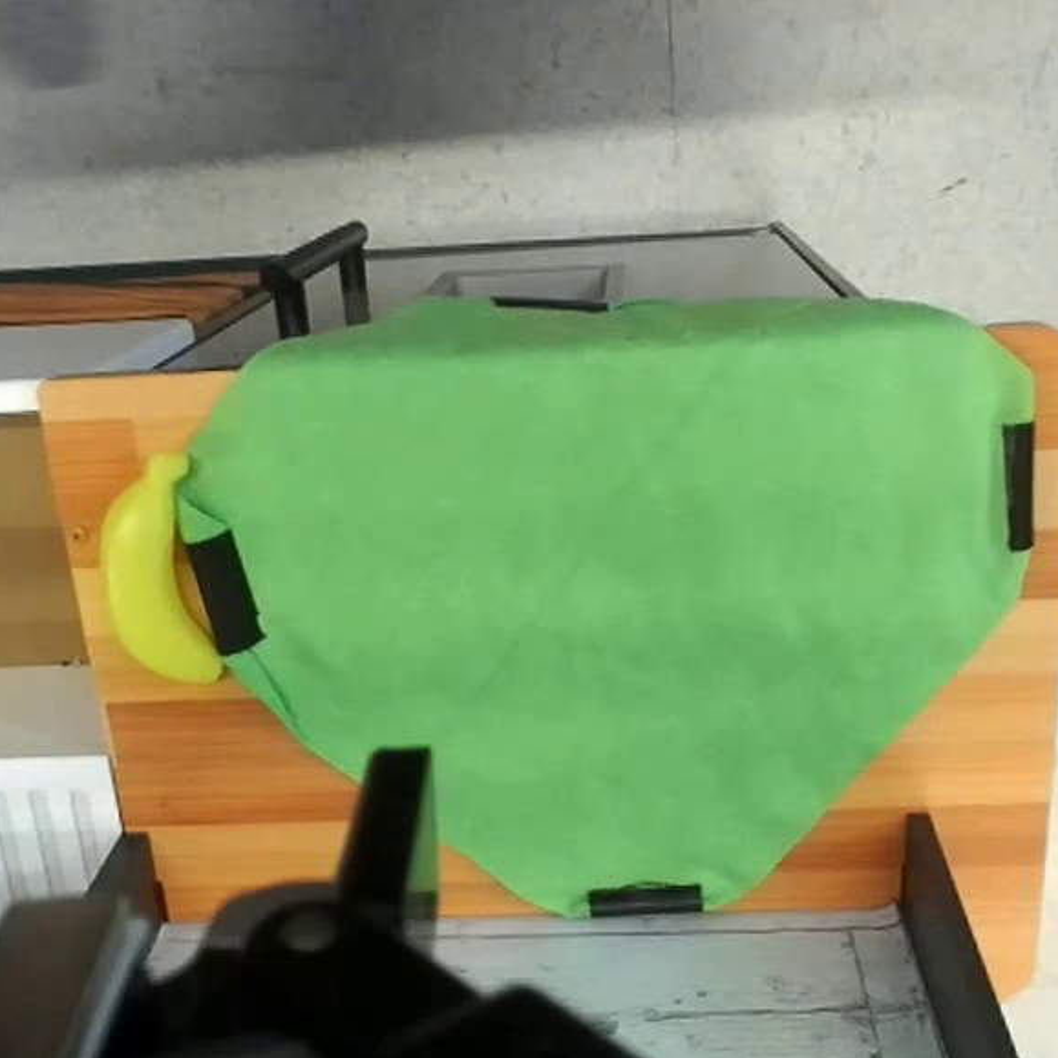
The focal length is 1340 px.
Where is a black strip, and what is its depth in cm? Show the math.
Position in the image: (216, 561)
Endpoints: (209, 539), (243, 649)
Apparent size = √((243 − 209)² + (649 − 539)²) = 115 px
Real size ≈ 4.7 cm
Depth = focal length × real size ÷ apparent size = 1340 × 4.7 ÷ 115 = 54.8 cm
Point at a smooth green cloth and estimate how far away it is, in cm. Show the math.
Position in the image: (622, 529)
Endpoints: (259, 609), (1010, 606)
Apparent size = √((1010 − 259)² + (609 − 606)²) = 751 px
Real size ≈ 30.8 cm
Depth = focal length × real size ÷ apparent size = 1340 × 30.8 ÷ 751 = 55.0 cm
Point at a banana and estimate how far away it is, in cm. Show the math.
Position in the image: (167, 644)
Endpoints: (138, 480), (172, 678)
Apparent size = √((172 − 138)² + (678 − 480)²) = 201 px
Real size ≈ 8.1 cm
Depth = focal length × real size ÷ apparent size = 1340 × 8.1 ÷ 201 = 54.0 cm
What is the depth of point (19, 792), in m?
0.59
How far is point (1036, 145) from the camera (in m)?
1.05
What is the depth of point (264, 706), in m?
0.57
